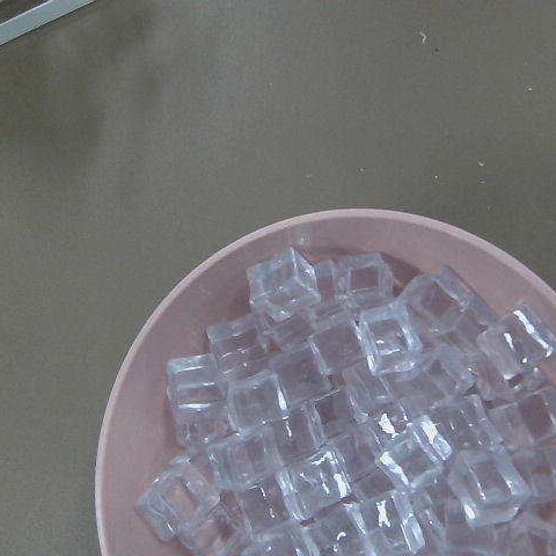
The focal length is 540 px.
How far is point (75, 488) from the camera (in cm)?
31.9
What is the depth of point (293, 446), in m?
0.23
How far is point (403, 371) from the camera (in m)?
0.23
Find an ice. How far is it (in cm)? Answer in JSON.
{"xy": [484, 480], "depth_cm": 21.4}
